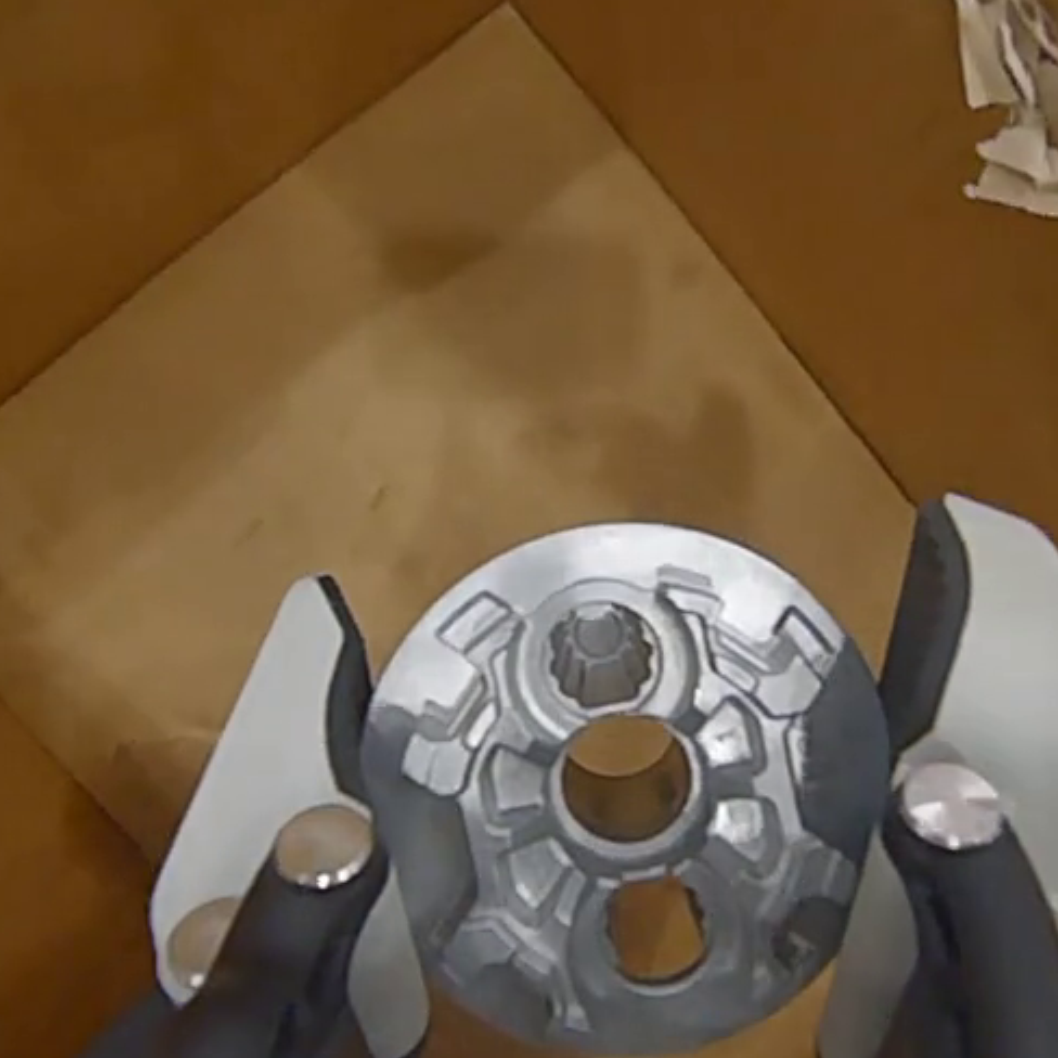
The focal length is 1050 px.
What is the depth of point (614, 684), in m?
0.118
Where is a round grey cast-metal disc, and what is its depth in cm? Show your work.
Location: (673, 625)
Endpoints: (555, 533), (717, 1037)
Size in the image = sqrt((717 - 555)^2 + (1037 - 533)^2) = 529 px
Real size ≈ 6.0 cm
Depth = focal length * real size / size in the image = 1050 * 6.0 / 529 = 11.9 cm
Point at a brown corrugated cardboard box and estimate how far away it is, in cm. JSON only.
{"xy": [85, 20], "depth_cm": 16.4}
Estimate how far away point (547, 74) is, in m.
0.278
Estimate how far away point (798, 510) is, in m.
0.292
